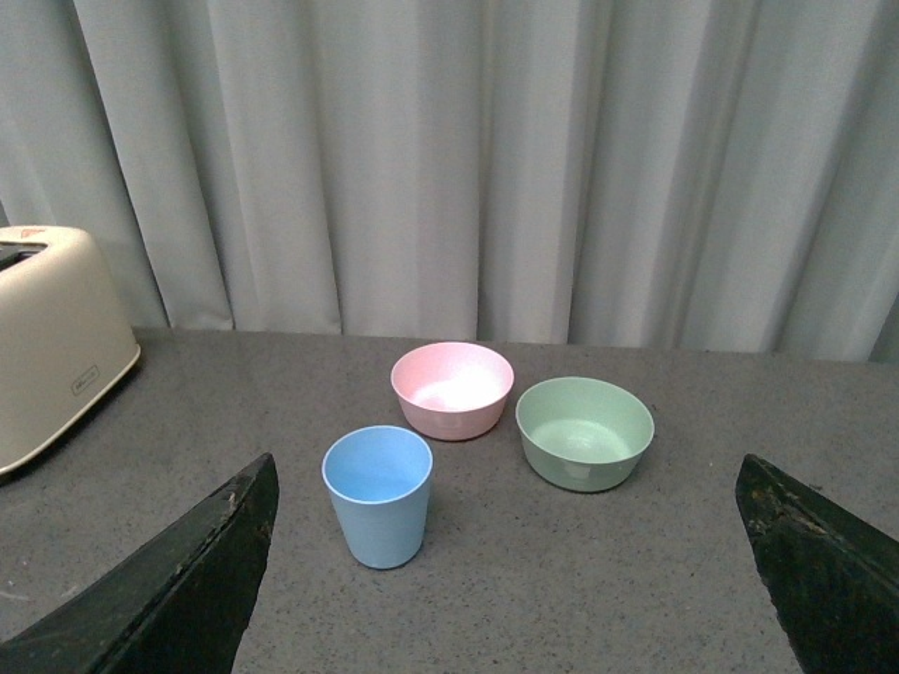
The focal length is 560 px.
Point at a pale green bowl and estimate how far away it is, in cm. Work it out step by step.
Pixel: (587, 428)
Edge pixels: (521, 433), (653, 433)
Apparent size = 653 - 521 = 132 px
Actual size ≈ 11.7 cm
Depth = focal length · actual size / apparent size = 560 · 11.7 / 132 = 49.6 cm
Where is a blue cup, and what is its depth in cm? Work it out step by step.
Pixel: (375, 469)
Edge pixels: (377, 426), (377, 567)
Apparent size = 567 - 426 = 141 px
Actual size ≈ 10.3 cm
Depth = focal length · actual size / apparent size = 560 · 10.3 / 141 = 40.9 cm
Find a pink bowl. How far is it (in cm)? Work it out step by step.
Pixel: (451, 385)
Edge pixels: (395, 391), (509, 391)
Apparent size = 509 - 395 = 114 px
Actual size ≈ 11.4 cm
Depth = focal length · actual size / apparent size = 560 · 11.4 / 114 = 56.0 cm
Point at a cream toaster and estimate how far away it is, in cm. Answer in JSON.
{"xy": [66, 337], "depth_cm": 53.6}
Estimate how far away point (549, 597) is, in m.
0.393
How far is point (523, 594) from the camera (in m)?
0.395
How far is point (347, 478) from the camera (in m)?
0.421
